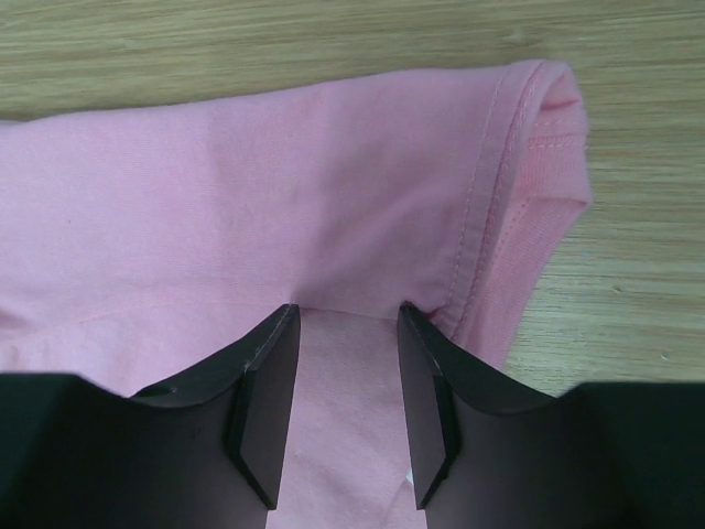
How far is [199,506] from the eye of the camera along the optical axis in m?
0.065

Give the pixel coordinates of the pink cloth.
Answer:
(277, 187)

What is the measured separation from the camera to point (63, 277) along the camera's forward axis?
0.177 metres

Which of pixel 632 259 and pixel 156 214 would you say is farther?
pixel 156 214

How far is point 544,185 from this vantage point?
131 millimetres

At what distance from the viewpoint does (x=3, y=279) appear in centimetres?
18.2

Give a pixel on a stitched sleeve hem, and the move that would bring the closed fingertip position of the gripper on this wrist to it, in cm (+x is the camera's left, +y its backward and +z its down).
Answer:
[485,208], offset (-4.3, 1.7, -3.5)

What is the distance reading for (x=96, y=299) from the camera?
17.7 cm

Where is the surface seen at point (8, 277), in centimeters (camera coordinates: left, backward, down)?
(14.7, -18.1, 0.6)

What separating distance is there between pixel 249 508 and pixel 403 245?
8.9cm

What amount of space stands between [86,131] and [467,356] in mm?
154

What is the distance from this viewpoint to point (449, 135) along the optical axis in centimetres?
13.0

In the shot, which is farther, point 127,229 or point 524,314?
point 127,229

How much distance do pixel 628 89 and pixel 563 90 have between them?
0.071 ft

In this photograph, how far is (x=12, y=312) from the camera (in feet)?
0.609

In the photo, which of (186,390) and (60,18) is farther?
(60,18)

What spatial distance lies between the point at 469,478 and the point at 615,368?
4.09 inches

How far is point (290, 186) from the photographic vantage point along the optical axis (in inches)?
5.87

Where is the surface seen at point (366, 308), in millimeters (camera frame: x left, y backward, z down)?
(-4, -154, 16)
